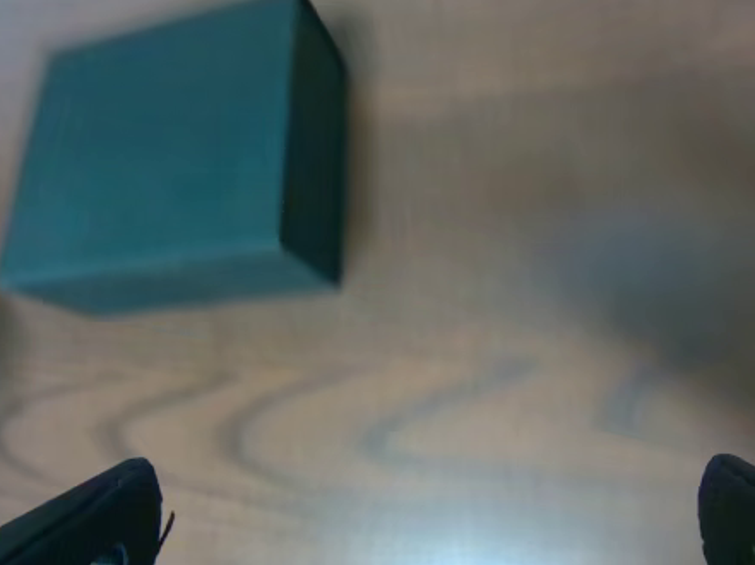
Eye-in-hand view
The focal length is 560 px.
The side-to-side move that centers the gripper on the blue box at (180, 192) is 5.5 in left.
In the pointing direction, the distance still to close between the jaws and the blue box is 9.5 in.
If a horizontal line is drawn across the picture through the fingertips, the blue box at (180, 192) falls above it.
